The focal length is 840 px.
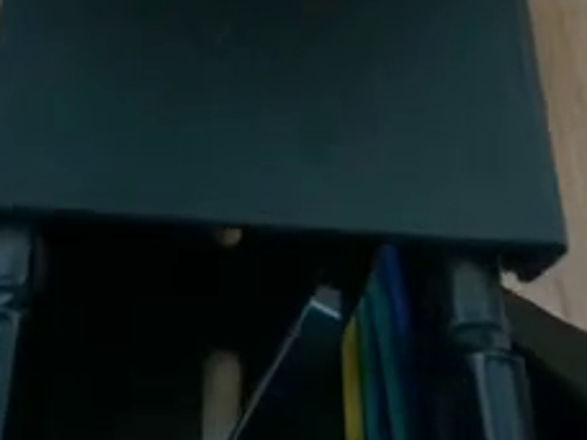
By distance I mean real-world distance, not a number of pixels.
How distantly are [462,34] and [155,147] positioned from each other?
1.25 inches

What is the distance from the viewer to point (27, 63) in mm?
75

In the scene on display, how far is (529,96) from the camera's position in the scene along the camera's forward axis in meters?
0.081

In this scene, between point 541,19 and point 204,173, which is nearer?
point 204,173

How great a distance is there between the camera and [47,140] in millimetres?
72

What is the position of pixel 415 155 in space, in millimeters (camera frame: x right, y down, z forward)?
(10, -6, 77)

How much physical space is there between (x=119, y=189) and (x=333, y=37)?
2.6 centimetres

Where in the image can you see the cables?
[366,412]

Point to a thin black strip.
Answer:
(263, 425)

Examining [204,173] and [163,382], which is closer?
[204,173]

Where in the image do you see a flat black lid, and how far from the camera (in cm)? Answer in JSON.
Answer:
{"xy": [263, 14], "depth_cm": 8.0}

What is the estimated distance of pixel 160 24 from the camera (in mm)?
78

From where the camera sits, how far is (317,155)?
0.247 ft

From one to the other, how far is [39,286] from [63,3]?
0.028m

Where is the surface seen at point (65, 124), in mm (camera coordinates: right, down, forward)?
(-21, -9, 73)

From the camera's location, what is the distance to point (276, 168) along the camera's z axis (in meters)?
0.074

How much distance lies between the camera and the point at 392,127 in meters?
0.078

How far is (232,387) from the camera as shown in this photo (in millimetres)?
104

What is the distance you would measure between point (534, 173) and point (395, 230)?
0.046 ft
